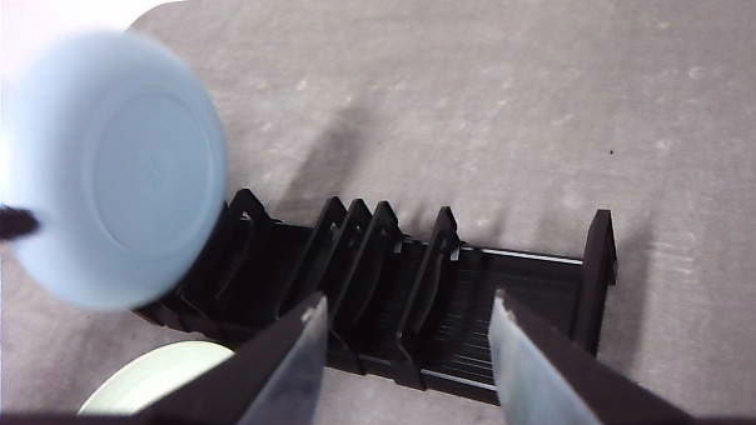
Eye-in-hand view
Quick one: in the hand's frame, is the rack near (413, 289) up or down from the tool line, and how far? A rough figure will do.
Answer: The gripper should go 12 centimetres down.
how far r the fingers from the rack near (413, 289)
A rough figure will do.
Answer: About 24 centimetres from the rack near (413, 289).
